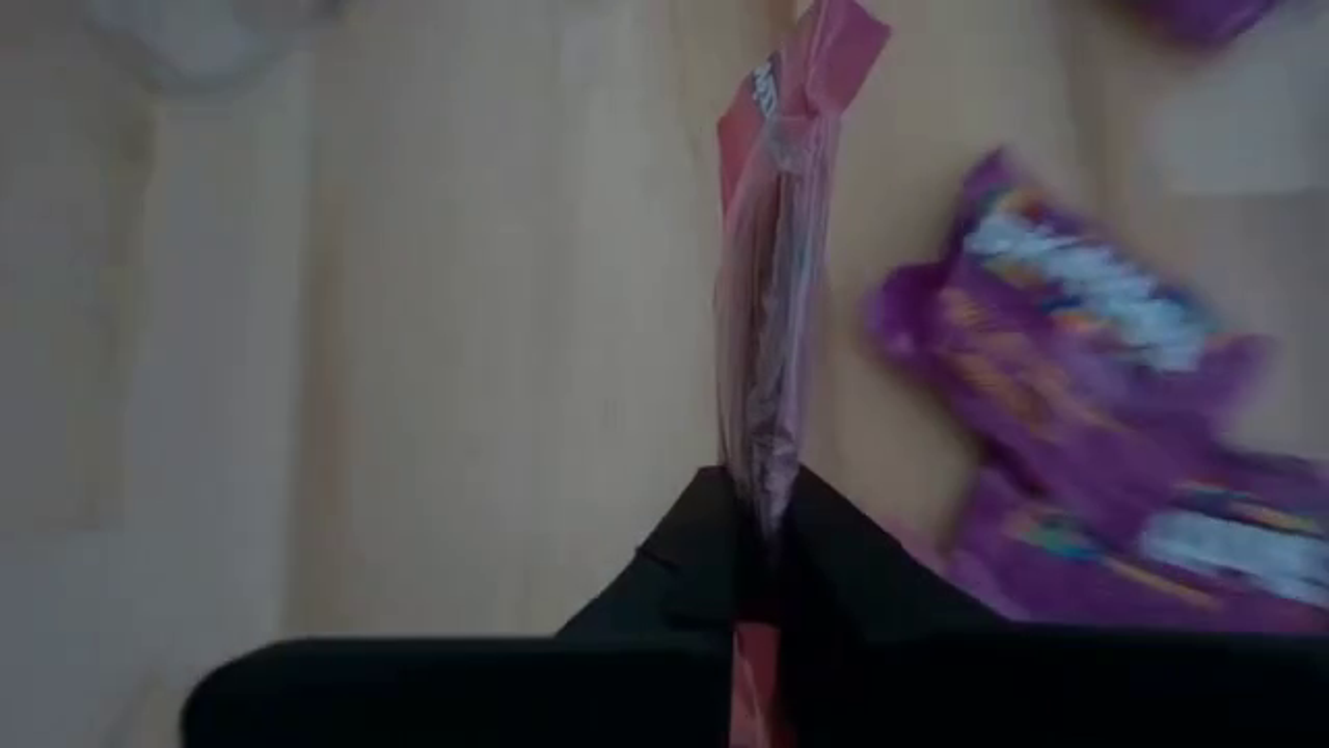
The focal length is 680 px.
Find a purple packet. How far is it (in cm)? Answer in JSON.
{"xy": [1082, 362], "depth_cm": 15.8}
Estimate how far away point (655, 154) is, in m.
0.185
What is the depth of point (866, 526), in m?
0.081
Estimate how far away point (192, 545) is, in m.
0.166
